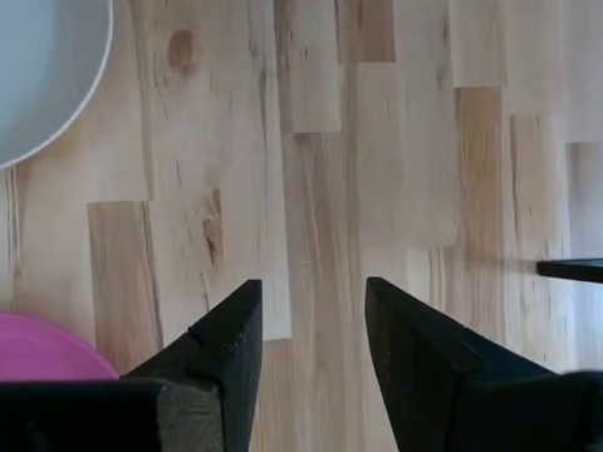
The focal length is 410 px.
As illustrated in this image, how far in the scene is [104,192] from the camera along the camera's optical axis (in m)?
0.265

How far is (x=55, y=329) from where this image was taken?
24.2cm

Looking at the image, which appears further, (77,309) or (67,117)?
(77,309)

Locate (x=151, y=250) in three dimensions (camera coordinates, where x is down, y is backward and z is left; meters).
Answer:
(0.017, -0.271, 0.102)

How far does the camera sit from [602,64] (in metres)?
0.332

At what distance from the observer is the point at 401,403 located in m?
0.083

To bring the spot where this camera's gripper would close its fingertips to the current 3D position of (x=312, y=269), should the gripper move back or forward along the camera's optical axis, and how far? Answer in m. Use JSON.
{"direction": "forward", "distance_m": 0.181}

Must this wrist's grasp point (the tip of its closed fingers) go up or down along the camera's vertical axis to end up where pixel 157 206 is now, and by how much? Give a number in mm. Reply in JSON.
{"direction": "up", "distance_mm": 32}

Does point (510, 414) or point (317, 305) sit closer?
point (510, 414)

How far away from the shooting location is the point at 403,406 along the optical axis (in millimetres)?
82

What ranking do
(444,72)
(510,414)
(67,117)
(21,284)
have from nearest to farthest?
1. (510,414)
2. (67,117)
3. (21,284)
4. (444,72)

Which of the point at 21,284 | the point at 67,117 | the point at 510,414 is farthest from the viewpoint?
the point at 21,284

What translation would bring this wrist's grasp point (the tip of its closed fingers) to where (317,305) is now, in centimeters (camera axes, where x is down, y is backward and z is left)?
(3.8, -18.1, -0.7)

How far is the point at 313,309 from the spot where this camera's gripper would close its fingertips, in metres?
0.186

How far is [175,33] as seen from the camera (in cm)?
27.4

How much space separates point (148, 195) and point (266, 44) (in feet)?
0.439

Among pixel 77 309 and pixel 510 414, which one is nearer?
pixel 510 414

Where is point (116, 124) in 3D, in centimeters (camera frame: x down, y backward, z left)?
(-6.8, -26.7, 12.5)

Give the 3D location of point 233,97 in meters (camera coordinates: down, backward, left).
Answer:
(-0.090, -0.281, 0.048)

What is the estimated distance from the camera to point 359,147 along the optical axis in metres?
0.297

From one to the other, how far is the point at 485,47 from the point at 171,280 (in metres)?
0.289

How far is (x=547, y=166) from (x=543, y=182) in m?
0.013

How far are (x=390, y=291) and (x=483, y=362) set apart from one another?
0.033 meters

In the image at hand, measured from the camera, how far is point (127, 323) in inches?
10.53

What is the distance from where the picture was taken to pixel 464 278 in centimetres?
31.1

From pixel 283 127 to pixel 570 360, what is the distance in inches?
11.25
